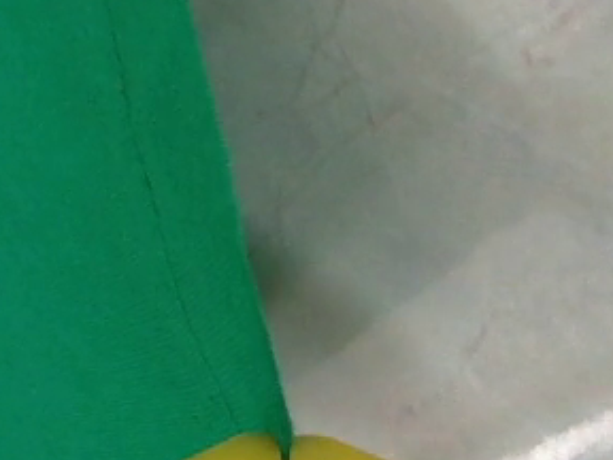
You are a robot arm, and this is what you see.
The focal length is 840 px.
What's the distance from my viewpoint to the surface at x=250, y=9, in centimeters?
13.4cm.
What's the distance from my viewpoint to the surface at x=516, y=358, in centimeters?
13.6cm.
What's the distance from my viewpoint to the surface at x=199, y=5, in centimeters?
13.9cm.
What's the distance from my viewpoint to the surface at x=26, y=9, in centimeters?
15.6cm.
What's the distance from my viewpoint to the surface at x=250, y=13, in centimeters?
13.5cm.
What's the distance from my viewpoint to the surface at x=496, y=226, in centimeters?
12.9cm.
